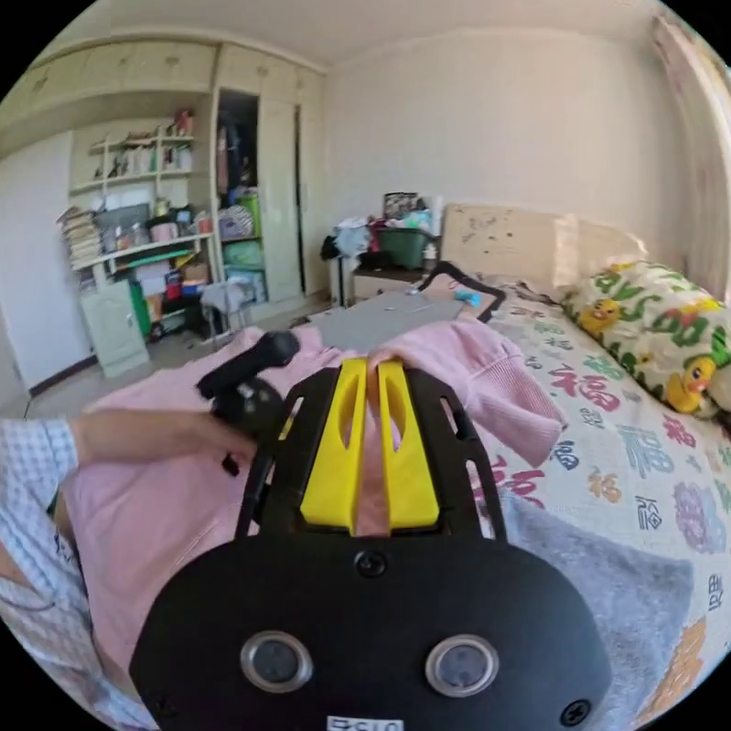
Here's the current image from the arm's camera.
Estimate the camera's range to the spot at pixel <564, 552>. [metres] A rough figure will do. 0.17 m
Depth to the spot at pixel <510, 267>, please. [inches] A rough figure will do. 67 in
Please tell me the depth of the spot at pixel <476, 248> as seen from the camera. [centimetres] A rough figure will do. 182 cm
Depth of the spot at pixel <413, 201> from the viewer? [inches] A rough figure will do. 80 in
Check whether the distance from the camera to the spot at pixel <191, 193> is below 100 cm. Nope
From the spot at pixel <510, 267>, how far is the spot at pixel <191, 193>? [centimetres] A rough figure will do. 288 cm
